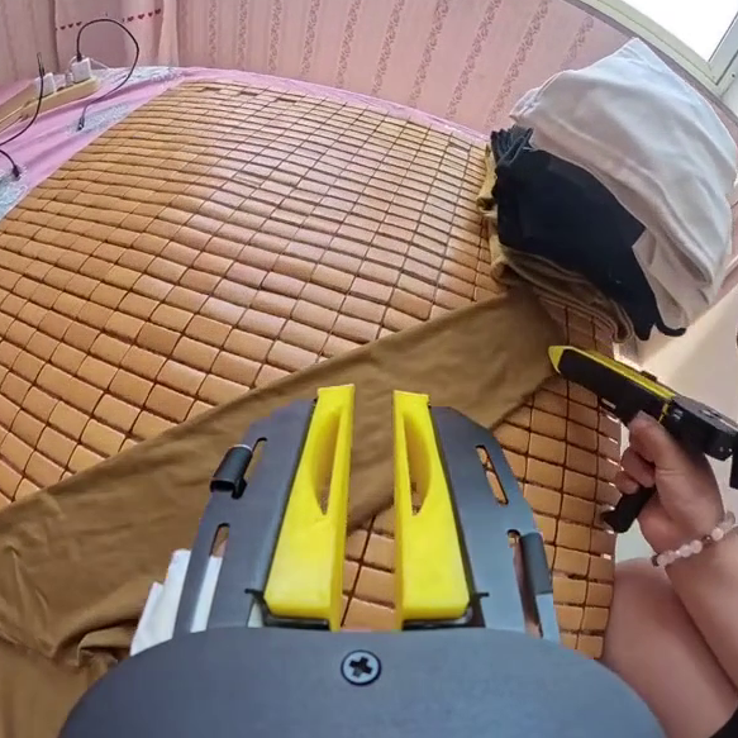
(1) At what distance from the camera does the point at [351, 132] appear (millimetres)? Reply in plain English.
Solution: Measured from the camera, the point at [351, 132] is 447 millimetres away.
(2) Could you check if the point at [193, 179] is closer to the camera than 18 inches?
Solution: yes
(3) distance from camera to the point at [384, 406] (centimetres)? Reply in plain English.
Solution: Measured from the camera, the point at [384, 406] is 24.8 centimetres away.
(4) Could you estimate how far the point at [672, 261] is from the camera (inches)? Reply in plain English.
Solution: The point at [672, 261] lies at roughly 8.7 inches from the camera.
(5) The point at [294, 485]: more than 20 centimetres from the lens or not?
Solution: no
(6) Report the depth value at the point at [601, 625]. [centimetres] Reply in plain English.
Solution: The point at [601, 625] lies at roughly 19.3 centimetres from the camera.
